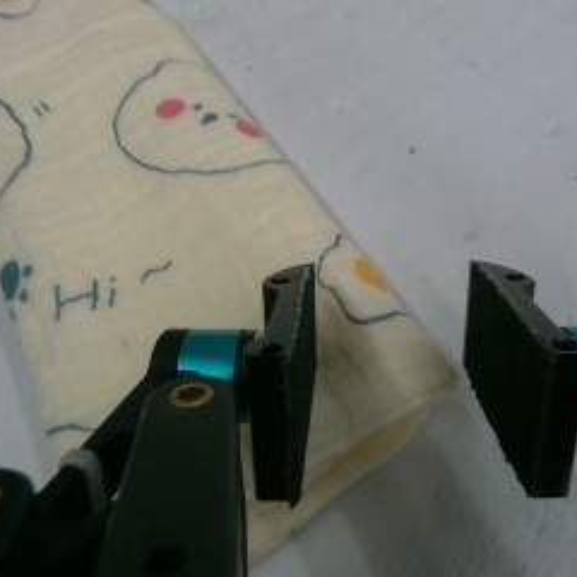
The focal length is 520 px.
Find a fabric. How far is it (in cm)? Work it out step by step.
Location: (145, 207)
Edge pixels: (12, 320), (261, 127)
Size in pixels = √((261 − 12)² + (320 − 127)²) = 315 px
True size ≈ 8.2 cm
Depth = focal length × true size / size in pixels = 520 × 8.2 / 315 = 13.5 cm
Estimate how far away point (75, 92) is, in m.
0.169
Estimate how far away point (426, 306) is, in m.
0.121
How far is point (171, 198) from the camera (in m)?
0.138
